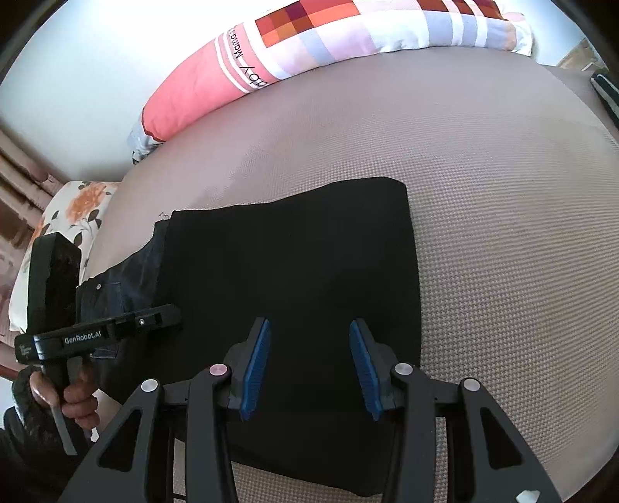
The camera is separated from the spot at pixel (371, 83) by 0.249 m.
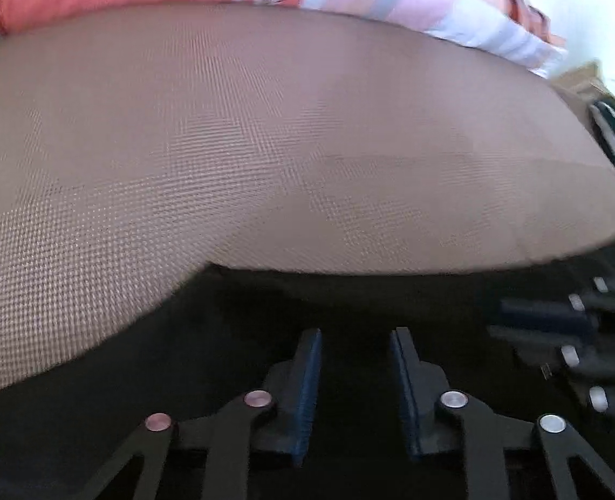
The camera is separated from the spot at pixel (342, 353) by 0.141 m.
